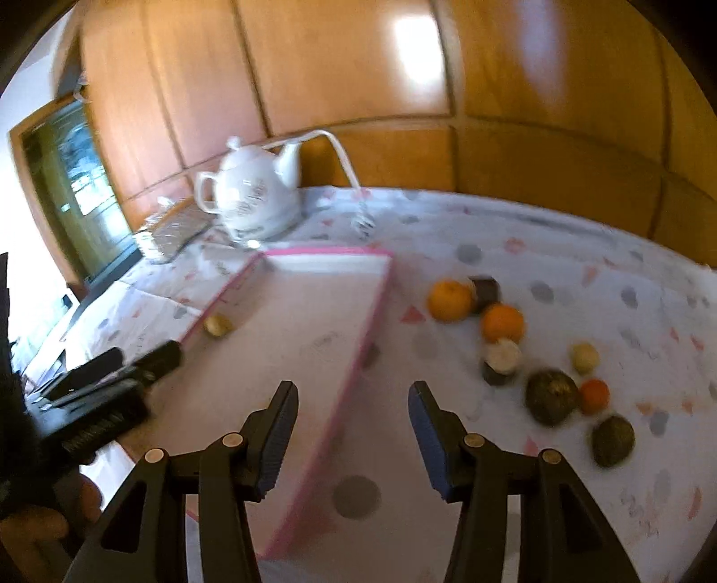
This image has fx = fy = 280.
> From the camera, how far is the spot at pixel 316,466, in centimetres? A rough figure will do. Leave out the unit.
15
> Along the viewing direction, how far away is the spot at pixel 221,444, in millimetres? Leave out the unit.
68
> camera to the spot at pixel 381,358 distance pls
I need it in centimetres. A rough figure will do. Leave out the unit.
23
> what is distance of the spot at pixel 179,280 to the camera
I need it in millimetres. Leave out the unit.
437
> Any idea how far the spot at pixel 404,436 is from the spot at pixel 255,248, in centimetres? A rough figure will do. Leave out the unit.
39
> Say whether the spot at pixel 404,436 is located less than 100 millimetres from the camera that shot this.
no
